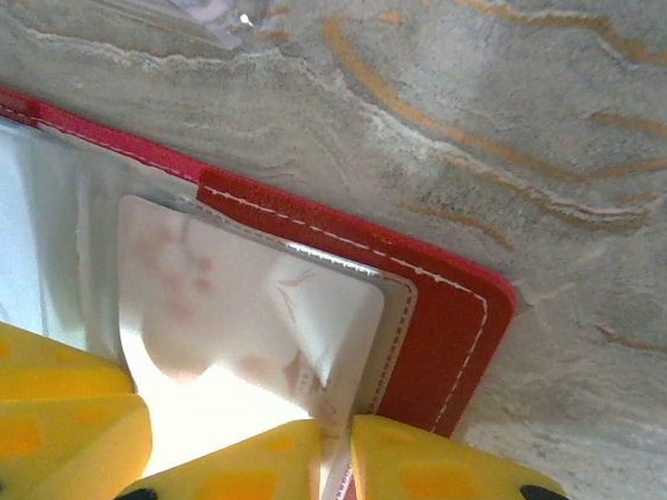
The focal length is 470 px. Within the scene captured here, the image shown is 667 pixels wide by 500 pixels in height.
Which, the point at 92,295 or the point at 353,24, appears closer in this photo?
the point at 353,24

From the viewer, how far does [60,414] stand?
0.08 metres

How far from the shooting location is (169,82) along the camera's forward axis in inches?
3.30

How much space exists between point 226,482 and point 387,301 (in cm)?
3.8

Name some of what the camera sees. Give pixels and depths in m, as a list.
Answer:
- pale card (250, 322): 0.089 m

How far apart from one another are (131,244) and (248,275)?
2.8cm

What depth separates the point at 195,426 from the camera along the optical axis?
0.10m

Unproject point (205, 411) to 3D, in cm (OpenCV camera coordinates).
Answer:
(-2.8, 3.6, 10.2)

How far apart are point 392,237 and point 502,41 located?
3.2cm

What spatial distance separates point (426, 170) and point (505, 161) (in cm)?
1.1

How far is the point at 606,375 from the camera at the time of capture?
0.07m

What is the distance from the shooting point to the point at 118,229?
9.7 centimetres

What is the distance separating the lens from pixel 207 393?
0.326 ft

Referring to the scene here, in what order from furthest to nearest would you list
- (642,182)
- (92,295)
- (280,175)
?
(92,295)
(280,175)
(642,182)

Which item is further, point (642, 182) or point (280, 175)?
point (280, 175)

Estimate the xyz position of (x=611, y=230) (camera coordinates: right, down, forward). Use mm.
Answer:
(39, -3, 64)

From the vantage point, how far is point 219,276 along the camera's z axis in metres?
0.09

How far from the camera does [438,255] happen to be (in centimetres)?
7.5
